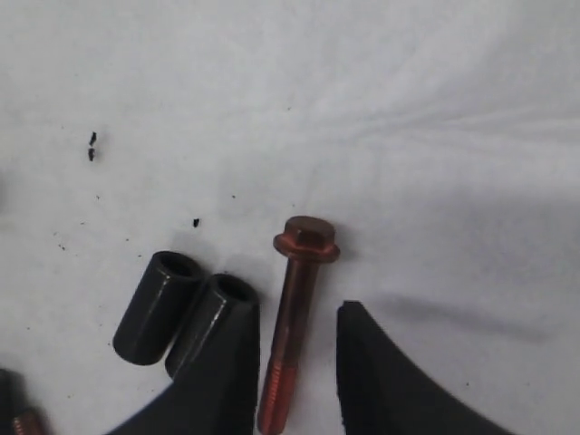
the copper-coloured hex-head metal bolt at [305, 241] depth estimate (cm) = 13.1
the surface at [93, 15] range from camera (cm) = 14.9
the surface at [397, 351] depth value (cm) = 8.4
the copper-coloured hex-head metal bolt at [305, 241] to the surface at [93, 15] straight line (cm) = 10.3
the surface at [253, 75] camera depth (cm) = 14.3
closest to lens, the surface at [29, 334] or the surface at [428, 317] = surface at [428, 317]
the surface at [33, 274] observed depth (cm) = 16.6
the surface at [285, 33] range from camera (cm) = 13.9
